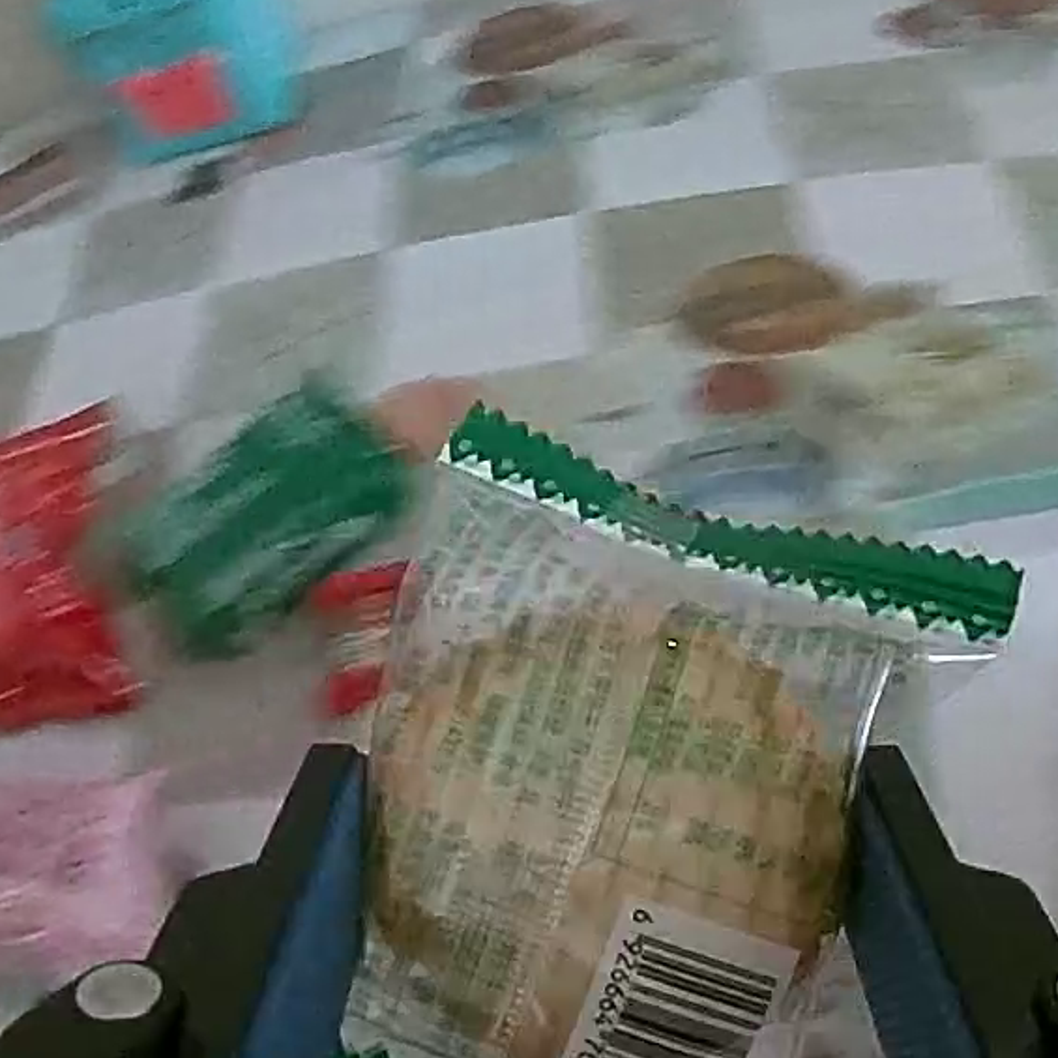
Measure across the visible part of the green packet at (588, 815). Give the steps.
Real span ≈ 5.0 cm
Edge pixels: (371, 750), (840, 891)
Apparent span = √((840 - 371)² + (891 - 750)²) = 490 px
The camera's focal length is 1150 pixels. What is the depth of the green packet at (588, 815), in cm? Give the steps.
Distance from the camera = focal length · real span / apparent span = 1150 · 5.0 / 490 = 11.7 cm
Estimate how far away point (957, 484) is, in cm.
28.9
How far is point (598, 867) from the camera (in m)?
0.11
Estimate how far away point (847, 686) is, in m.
0.12
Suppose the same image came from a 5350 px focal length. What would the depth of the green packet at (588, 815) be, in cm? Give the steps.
Distance from the camera = focal length · real span / apparent span = 5350 · 5.0 / 490 = 54.6 cm
